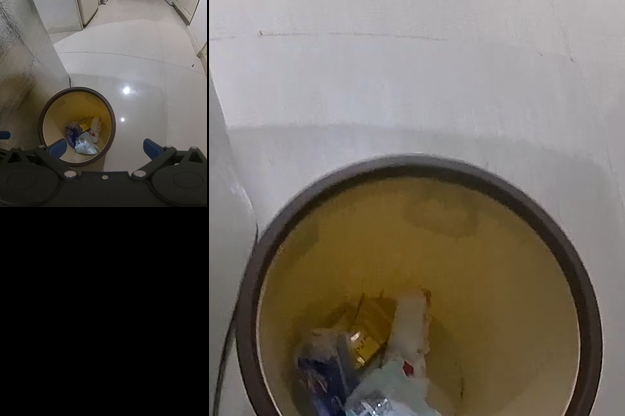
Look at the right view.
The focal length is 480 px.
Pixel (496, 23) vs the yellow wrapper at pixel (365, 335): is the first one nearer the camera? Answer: nope
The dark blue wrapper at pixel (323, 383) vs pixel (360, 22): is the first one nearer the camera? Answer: yep
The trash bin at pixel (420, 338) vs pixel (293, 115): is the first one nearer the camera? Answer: yep
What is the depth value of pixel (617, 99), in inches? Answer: 32.9 in
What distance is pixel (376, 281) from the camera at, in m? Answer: 0.489 m
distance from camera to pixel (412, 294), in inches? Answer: 19.7 in
